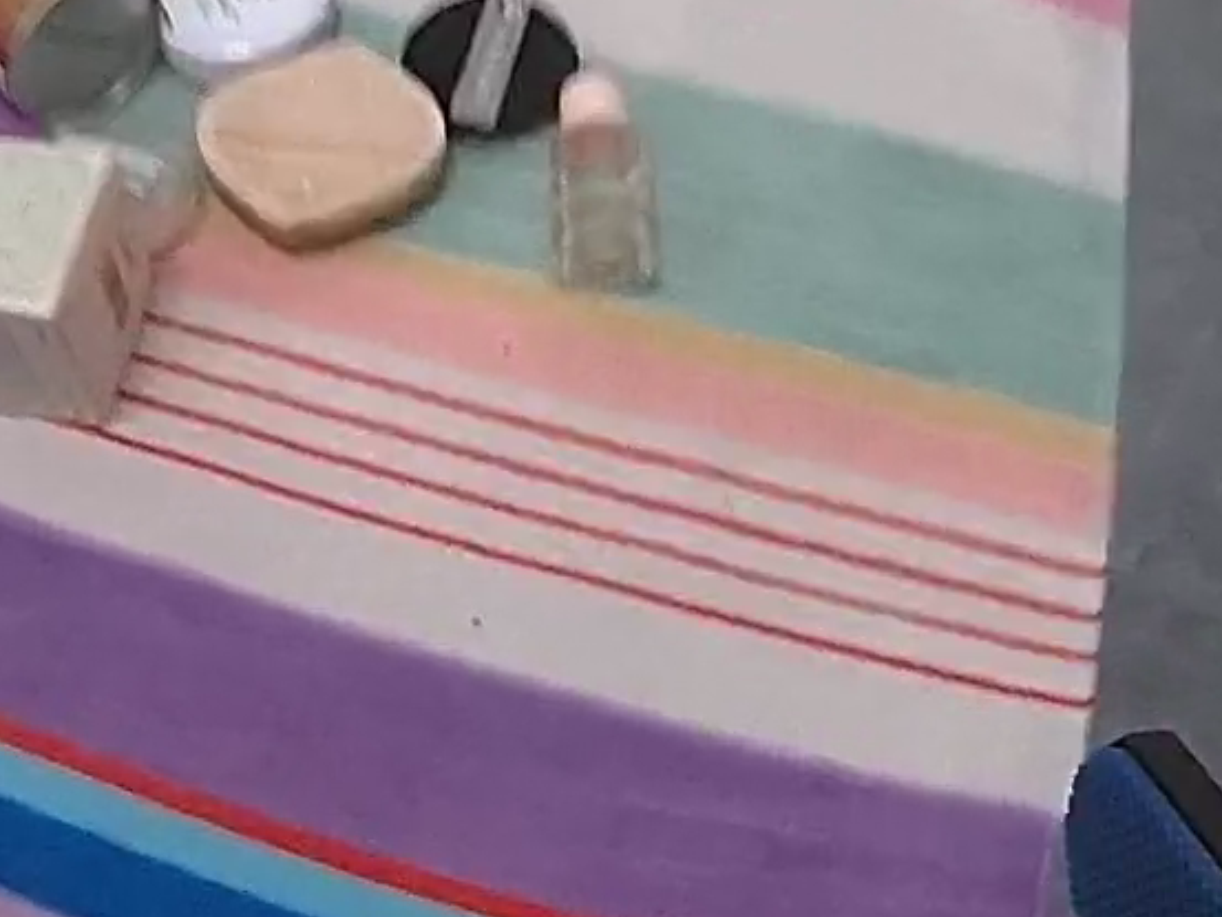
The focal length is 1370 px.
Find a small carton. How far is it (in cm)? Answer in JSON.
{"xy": [25, 279], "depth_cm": 30.6}
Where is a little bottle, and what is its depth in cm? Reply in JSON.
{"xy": [602, 199], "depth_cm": 37.2}
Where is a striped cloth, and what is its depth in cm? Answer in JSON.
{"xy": [515, 728], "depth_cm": 30.0}
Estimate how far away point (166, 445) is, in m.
0.340
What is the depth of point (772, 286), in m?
0.369
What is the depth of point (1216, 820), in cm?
8.8
